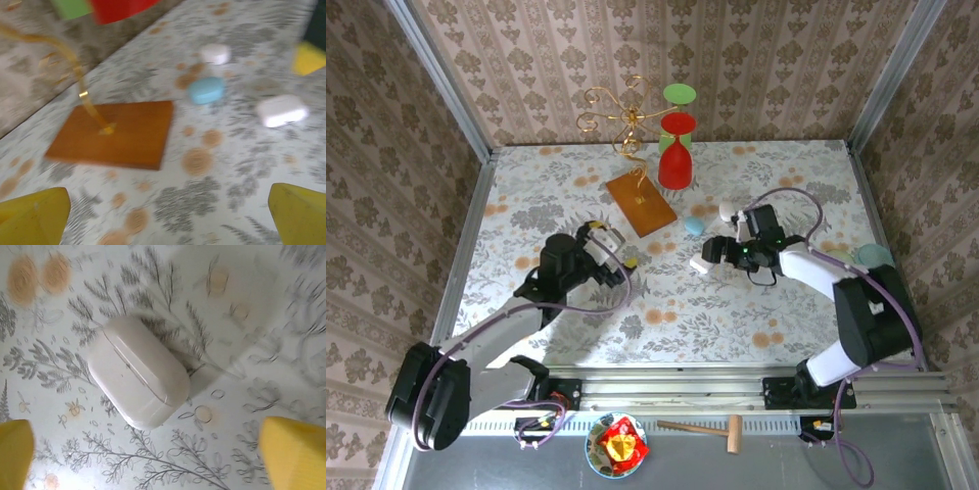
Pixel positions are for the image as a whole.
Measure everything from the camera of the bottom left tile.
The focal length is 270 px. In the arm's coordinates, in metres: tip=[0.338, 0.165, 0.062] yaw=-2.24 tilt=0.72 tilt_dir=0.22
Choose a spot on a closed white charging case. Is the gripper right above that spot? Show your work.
Closed white charging case: pixel (138, 372)
Spot straight below the gripper: (202, 398)
Gap right in the image ≈ -0.025 m
Gap up in the image ≈ 0.015 m
Image right, in the arm's axes = (cos(yaw), sin(yaw)) = (cos(-2.24), sin(-2.24)) = (-0.620, -0.784)
Image up, in the arm's axes = (-sin(yaw), cos(yaw)) = (0.784, -0.620)
Move = gap right · image right + gap up · image up = -0.025 · (-0.620, -0.784) + 0.015 · (0.784, -0.620) = (0.027, 0.010) m
Target = tip + move = (0.338, 0.165) + (0.027, 0.010) = (0.365, 0.175) m
Distance to move = √(0.027² + 0.010²) = 0.029 m
Lined up (within 0.02 m)? 0.029 ≥ 0.02, so no
